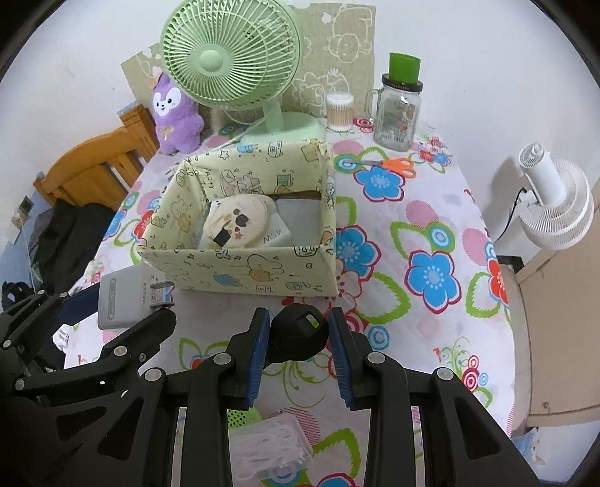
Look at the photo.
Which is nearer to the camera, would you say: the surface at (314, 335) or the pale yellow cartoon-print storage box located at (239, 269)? It's the surface at (314, 335).
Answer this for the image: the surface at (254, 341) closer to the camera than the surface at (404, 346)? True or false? True
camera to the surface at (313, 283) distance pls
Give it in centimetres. 21.0 cm.
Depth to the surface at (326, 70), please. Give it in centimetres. I'd say 36.8 cm.
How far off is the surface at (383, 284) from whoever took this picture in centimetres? Close to 25.3 cm.
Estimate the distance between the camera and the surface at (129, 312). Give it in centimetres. The camera is 10.3 cm from the surface at (129, 312).
